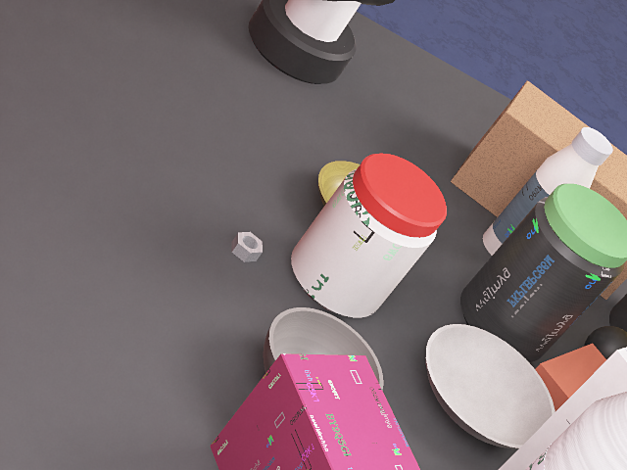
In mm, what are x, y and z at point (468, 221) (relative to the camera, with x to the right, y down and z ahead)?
(131, -11, 1160)

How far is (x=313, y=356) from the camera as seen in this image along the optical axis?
2.595 ft

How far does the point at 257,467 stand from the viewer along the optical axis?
2.593 ft

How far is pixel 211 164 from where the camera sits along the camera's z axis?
3.385 ft

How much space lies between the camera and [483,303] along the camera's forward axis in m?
1.03

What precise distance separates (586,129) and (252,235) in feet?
0.96

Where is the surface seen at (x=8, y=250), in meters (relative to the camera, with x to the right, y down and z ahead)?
(-0.191, 0.009, 0.861)

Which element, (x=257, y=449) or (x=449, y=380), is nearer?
(x=257, y=449)

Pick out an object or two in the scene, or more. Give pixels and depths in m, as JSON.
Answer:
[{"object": "jar", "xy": [548, 270], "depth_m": 0.993}]

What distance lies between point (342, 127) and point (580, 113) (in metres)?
2.35

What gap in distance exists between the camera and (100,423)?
80.1cm

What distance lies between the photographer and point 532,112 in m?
1.16

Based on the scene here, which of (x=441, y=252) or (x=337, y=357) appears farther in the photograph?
(x=441, y=252)

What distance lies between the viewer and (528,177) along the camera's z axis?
116.0cm

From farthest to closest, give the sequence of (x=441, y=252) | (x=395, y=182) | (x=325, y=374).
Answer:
1. (x=441, y=252)
2. (x=395, y=182)
3. (x=325, y=374)

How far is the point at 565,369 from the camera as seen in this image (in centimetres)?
102.9

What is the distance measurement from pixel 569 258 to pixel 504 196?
0.20 m

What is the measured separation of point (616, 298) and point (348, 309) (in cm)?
32.8
